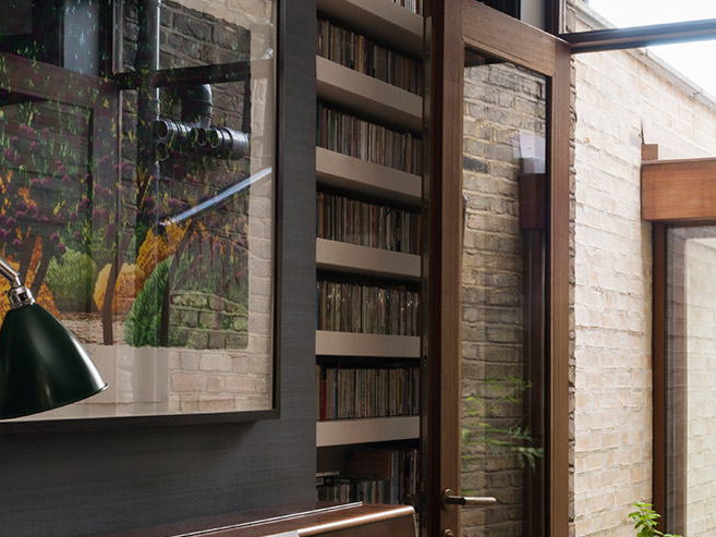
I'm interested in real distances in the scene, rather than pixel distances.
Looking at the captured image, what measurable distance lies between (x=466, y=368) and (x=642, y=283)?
2.21 m

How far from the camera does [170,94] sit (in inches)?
89.7

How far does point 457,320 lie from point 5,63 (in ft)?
4.60

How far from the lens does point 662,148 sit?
514cm

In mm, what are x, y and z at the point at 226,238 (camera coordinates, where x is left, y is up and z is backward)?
(255, 57, -2410)

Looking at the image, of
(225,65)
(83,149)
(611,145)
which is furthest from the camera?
(611,145)

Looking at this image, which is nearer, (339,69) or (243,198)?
(243,198)

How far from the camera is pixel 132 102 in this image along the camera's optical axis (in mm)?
2179

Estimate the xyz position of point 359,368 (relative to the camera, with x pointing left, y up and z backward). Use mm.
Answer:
(-5, -261, -3118)

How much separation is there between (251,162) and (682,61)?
3.00 metres

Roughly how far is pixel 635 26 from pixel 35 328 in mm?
2406

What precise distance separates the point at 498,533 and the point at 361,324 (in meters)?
0.69

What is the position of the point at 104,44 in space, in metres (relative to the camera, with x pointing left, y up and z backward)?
(0.42, 0.38, -2.13)

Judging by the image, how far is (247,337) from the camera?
8.07 ft

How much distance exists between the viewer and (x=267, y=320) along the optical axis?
8.30 feet

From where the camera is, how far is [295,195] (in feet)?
8.75

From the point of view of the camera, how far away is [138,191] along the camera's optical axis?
2.18 m

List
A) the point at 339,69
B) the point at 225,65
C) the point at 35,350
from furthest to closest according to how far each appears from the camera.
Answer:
the point at 339,69, the point at 225,65, the point at 35,350

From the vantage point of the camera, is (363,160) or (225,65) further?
(363,160)

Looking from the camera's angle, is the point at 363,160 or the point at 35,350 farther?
the point at 363,160

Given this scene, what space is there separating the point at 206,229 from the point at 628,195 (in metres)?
3.02

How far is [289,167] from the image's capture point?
2.65 meters

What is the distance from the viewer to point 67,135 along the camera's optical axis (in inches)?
79.7
